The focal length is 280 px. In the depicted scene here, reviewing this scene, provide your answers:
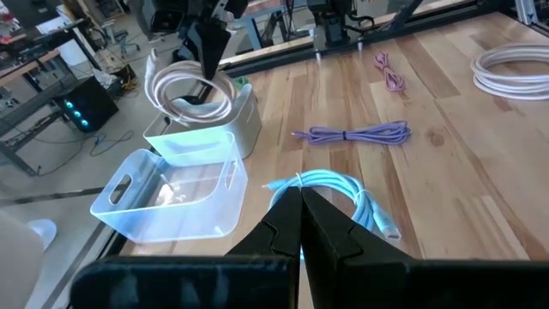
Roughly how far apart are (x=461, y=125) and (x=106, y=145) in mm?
3165

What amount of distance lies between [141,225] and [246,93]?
0.281 m

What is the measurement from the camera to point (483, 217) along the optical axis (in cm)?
29.2

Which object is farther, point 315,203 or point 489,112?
point 489,112

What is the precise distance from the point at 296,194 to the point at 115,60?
17.424 ft

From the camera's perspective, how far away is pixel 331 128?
0.489 metres

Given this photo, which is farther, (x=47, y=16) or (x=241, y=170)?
(x=47, y=16)

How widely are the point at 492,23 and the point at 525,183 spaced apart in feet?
1.559

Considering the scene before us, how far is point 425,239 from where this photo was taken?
0.294 m

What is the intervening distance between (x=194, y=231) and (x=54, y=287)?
1.781 meters

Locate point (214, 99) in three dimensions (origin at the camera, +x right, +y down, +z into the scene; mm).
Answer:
(-162, -152, 734)

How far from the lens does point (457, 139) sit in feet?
1.256

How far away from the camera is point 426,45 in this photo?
0.614m

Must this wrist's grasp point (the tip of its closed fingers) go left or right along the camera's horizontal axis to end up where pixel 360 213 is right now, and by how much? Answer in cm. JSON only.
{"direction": "right", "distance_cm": 8.7}

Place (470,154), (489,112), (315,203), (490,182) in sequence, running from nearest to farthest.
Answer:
(315,203), (490,182), (470,154), (489,112)

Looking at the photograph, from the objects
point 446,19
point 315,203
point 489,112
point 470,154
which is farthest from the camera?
point 446,19

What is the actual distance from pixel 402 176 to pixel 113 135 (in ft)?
10.683

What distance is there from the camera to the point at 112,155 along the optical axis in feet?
8.617

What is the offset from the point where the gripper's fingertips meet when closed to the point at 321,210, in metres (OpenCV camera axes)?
(0.003, -0.003, -0.026)

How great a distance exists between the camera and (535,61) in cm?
46.1

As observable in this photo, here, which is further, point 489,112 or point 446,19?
point 446,19

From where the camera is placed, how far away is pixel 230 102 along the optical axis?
0.441 metres

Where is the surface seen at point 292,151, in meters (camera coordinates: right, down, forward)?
(0.027, -0.009, 0.475)

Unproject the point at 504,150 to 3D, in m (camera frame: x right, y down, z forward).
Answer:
(0.288, -0.008, 0.346)

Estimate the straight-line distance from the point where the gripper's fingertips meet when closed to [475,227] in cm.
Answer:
27.1

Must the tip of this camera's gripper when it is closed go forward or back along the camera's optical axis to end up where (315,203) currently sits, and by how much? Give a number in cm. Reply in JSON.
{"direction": "back", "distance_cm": 2.0}

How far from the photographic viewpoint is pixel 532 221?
0.900 feet
